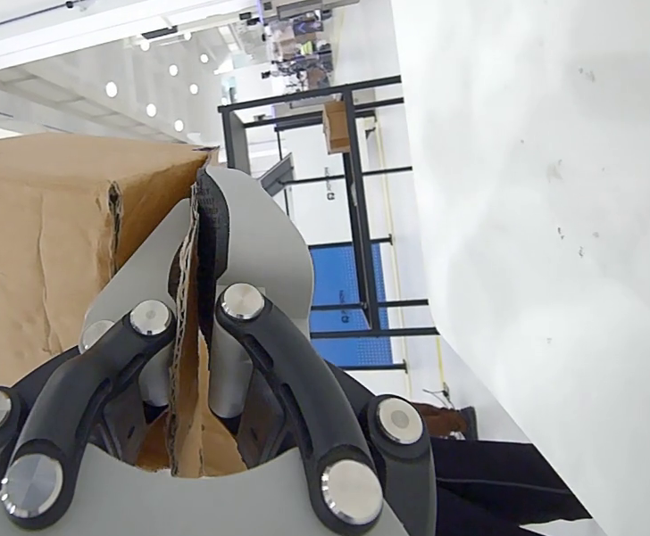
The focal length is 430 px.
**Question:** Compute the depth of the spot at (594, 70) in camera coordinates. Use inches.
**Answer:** ~8.7 inches

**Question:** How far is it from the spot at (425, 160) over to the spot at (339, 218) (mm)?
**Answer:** ~3867 millimetres

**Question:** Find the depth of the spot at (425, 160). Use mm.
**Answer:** ~534 millimetres

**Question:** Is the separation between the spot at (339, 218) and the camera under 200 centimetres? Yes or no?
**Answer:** No

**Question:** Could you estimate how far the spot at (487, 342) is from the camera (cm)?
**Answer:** ~42.6 centimetres

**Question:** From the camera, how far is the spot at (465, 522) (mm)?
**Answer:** ~887 millimetres

